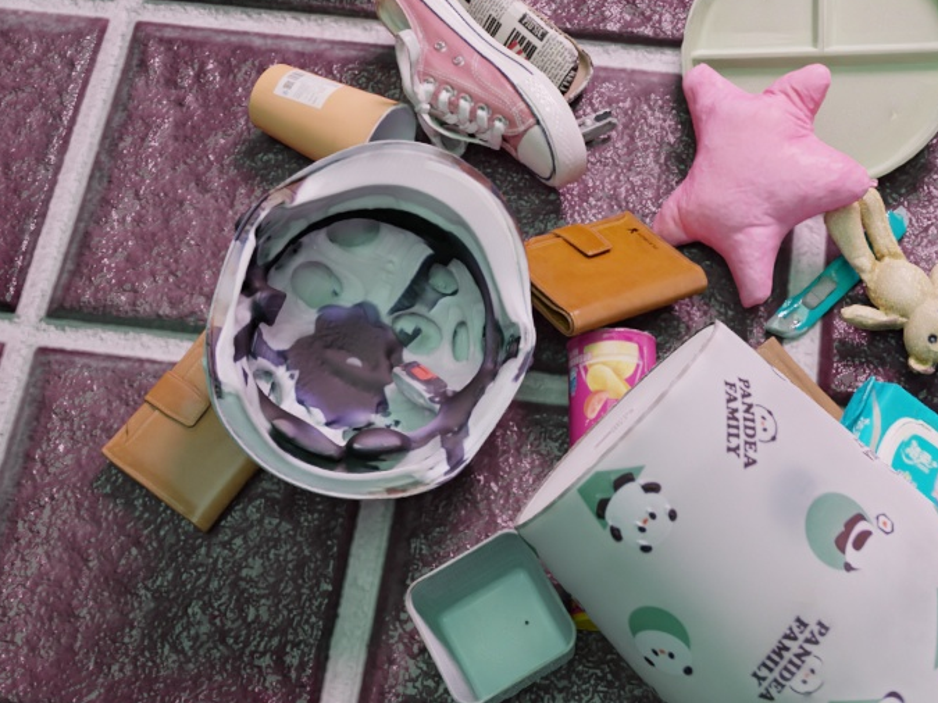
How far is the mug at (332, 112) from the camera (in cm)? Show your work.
Edge pixels: (253, 86), (413, 140)
Physical size parallel to the image plane ≈ 13.9 cm
Size in the image = √((413 − 253)² + (140 − 86)²) = 169 px
Focal length ≈ 1280 px
Depth = focal length × physical size / size in the image = 1280 × 13.9 / 169 = 105.3 cm
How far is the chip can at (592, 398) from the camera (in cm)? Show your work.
Edge pixels: (594, 331), (594, 630)
Physical size parallel to the image plane ≈ 21.9 cm
Size in the image = 630 − 331 = 299 px
Depth = focal length × physical size / size in the image = 1280 × 21.9 / 299 = 93.8 cm
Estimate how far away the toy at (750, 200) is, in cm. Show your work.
Edge pixels: (763, 89), (762, 303)
Physical size parallel to the image plane ≈ 16.7 cm
Size in the image = √((763 − 762)² + (303 − 89)²) = 214 px
Depth = focal length × physical size / size in the image = 1280 × 16.7 / 214 = 99.9 cm
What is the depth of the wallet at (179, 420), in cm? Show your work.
Edge pixels: (204, 332), (103, 455)
Physical size parallel to the image plane ≈ 12.1 cm
Size in the image = √((204 − 103)² + (455 − 332)²) = 159 px
Depth = focal length × physical size / size in the image = 1280 × 12.1 / 159 = 97.4 cm
